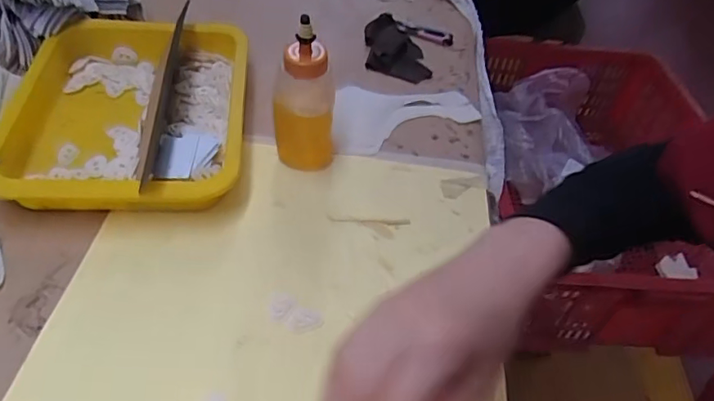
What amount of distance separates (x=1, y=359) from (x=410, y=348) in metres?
0.271

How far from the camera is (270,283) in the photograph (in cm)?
40.0

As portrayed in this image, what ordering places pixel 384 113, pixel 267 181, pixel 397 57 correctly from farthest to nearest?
pixel 397 57, pixel 384 113, pixel 267 181

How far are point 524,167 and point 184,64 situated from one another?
0.665m

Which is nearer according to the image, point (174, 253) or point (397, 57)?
point (174, 253)

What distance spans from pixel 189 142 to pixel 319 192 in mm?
117

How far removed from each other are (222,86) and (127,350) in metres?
0.284

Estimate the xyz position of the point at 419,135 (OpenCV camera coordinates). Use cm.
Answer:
(6.2, -6.5, 54.2)

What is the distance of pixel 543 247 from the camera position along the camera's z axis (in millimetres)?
321

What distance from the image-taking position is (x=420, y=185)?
0.493 meters

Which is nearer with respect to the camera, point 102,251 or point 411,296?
point 411,296

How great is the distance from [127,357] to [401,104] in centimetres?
35.3

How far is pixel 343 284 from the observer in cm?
40.5

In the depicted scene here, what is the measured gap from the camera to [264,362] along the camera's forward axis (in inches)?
14.22

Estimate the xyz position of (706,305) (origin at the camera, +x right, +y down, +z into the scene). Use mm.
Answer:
(461, 138, 734)

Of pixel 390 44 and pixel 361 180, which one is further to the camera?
pixel 390 44

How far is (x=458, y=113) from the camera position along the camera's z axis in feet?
1.863

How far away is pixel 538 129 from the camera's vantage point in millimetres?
964

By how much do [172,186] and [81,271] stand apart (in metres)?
0.090

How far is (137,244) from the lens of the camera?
41.4 centimetres

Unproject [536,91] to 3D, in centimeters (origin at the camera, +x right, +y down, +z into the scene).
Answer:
(31.2, -18.9, 96.1)

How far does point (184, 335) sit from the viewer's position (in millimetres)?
368

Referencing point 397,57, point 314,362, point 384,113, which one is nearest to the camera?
point 314,362
